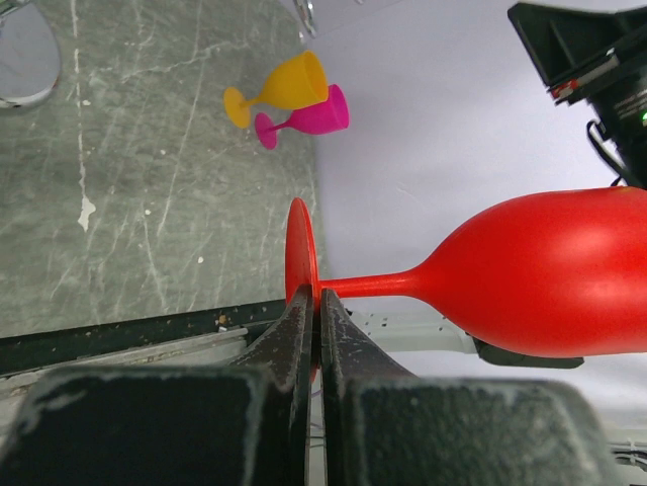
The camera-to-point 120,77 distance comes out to 50 cm.
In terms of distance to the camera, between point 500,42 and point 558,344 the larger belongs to point 500,42.
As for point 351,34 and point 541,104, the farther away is point 351,34.
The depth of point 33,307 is 37 cm.
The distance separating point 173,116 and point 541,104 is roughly 72 cm.
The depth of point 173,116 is 57 cm.
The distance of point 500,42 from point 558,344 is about 87 cm.
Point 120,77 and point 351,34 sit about 69 cm from each other.
